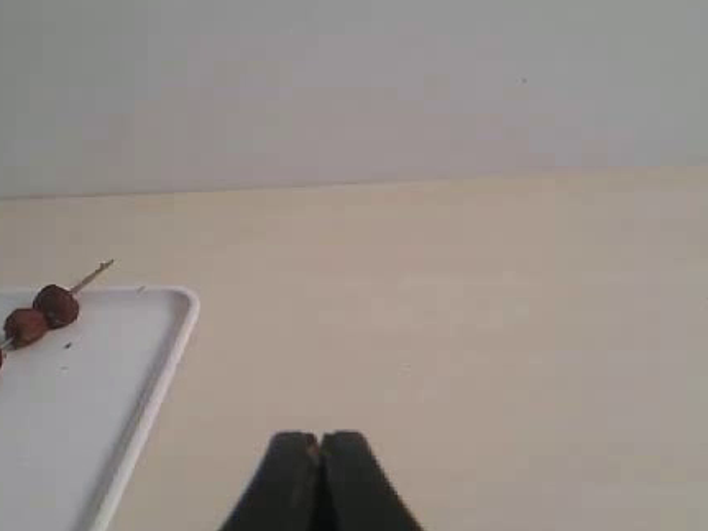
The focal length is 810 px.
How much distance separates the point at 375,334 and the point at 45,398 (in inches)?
7.64

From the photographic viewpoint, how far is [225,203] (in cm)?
67.1

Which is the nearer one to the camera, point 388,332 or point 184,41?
point 388,332

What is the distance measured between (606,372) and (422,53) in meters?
0.295

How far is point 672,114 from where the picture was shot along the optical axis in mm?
641

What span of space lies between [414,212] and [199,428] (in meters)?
0.277

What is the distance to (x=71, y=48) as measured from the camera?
0.644 meters

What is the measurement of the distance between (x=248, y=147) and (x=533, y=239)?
24.8 centimetres

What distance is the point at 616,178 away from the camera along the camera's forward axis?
26.07 inches

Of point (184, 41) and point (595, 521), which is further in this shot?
point (184, 41)

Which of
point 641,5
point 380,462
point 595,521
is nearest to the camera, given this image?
point 595,521

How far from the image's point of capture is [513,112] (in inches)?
25.41

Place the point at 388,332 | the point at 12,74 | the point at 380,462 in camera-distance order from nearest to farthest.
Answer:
the point at 380,462 → the point at 388,332 → the point at 12,74

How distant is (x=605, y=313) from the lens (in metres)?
0.496

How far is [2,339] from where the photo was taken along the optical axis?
1.658 feet

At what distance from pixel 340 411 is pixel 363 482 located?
333mm

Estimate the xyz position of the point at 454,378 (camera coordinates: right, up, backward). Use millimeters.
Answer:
(55, -62, -448)

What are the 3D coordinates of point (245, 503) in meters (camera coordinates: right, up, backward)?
(-0.012, -0.027, -0.093)

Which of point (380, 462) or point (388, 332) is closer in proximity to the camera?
point (380, 462)

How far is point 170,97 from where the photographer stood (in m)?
0.658

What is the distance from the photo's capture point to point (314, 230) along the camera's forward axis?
24.21 inches

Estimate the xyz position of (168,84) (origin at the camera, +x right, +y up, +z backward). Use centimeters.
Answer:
(-15.1, 14.7, -65.2)

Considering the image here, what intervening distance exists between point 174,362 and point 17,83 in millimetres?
334
